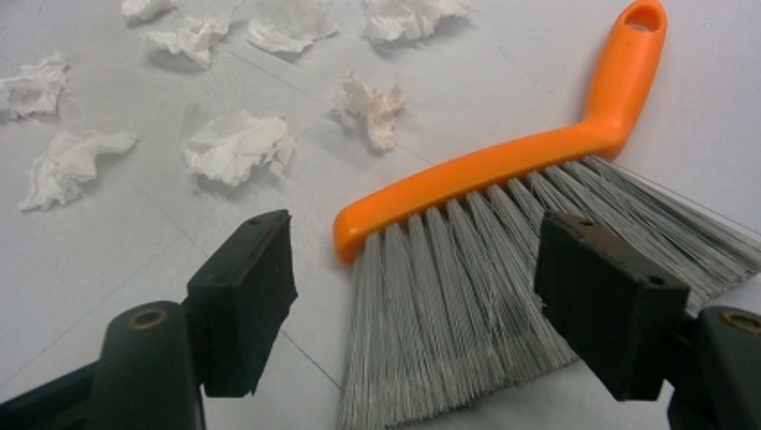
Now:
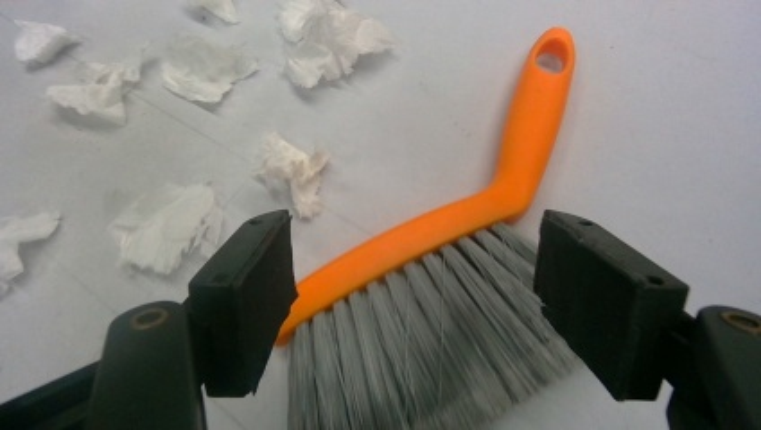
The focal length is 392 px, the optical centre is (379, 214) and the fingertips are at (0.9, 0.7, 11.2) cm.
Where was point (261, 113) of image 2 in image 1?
[338, 65]
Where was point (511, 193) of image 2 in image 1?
[603, 128]
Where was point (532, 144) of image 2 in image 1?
[624, 89]
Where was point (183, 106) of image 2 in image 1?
[264, 57]
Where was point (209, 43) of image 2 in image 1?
[297, 0]
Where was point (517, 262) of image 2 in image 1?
[617, 194]
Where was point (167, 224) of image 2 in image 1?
[240, 143]
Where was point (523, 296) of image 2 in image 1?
[628, 230]
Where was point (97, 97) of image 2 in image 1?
[189, 40]
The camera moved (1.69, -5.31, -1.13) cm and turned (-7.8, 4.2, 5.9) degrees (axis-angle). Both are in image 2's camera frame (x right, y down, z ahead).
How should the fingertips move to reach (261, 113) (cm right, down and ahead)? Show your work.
Match in image 1: (338, 65)
Lens distortion: small
Without the rotation = (338, 65) rotated by (7.8, -4.2, -5.9) degrees = (286, 5)
Parallax in y = 5 - 113 = -108 px
Pixels from centre = 5 - 214 = -209 px
Depth = (focal length · move down - pixels from centre · move ahead) / parallax = (392 · (-5.31) - (-209) · (-1.13)) / (-108) = (-2081.52 - 236.17) / (-108) = -2317.69 / (-108) = 21.5 cm
Right of the camera = (x - centre x) · depth / focal length = (261 - 379) · 21.5 / 392 = -6.5 cm
Down from the camera = (y - centre y) · depth / focal length = (113 - 214) · 21.5 / 392 = -5.5 cm
Offset = (right, down, depth) - fingertips = (-6.5, -5.5, 21.5) - (0.9, 0.7, 11.2) = (-7.4, -6.2, 10.3) cm
Is that point where the fingertips would close? no
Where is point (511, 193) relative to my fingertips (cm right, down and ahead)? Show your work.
Match in image 1: (603, 128)
Lens distortion: small
Without the rotation = (603, 128) rotated by (7.8, -4.2, -5.9) degrees = (562, 53)
Parallax in y = 53 - 193 = -140 px
Pixels from centre = 53 - 214 = -161 px
Depth = (focal length · move down - pixels from centre · move ahead) / parallax = (392 · (-5.31) - (-161) · (-1.13)) / (-140) = (-2081.52 - 181.93) / (-140) = -2263.45 / (-140) = 16.2 cm
Right of the camera = (x - centre x) · depth / focal length = (511 - 379) · 16.2 / 392 = 5.5 cm
Down from the camera = (y - centre y) · depth / focal length = (193 - 214) · 16.2 / 392 = -0.9 cm
Offset = (right, down, depth) - fingertips = (5.5, -0.9, 16.2) - (0.9, 0.7, 11.2) = (4.6, -1.6, 5.0) cm
Is that point where the fingertips would close? no
